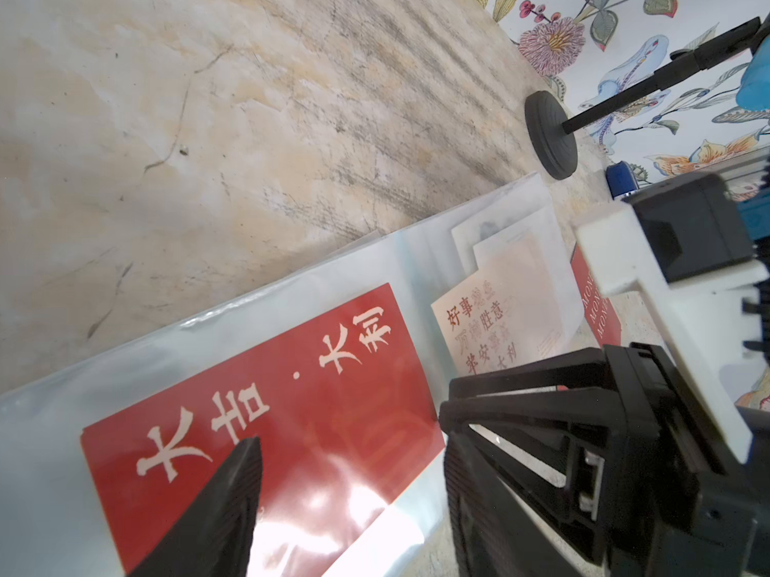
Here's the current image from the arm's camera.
### Would the blue cylinder at (760, 80) lead if the blue cylinder at (760, 80) and the red-and-white card at (325, 391) got reeled in toward the camera together?
A) yes
B) no
B)

### Someone sees this photo reflected in a mirror. Which half, left or right, should they look at to find the blue cylinder at (760, 80)?
A) right
B) left
B)

### Which would a lidar pulse from the camera bounce back from sooner: the red-and-white card at (325, 391) or the blue cylinder at (760, 80)?
A) the blue cylinder
B) the red-and-white card
B)

### If I crop the image to keep only what lies right of the gripper, will the blue cylinder at (760, 80) still be in the crop?
A) yes
B) no
A)

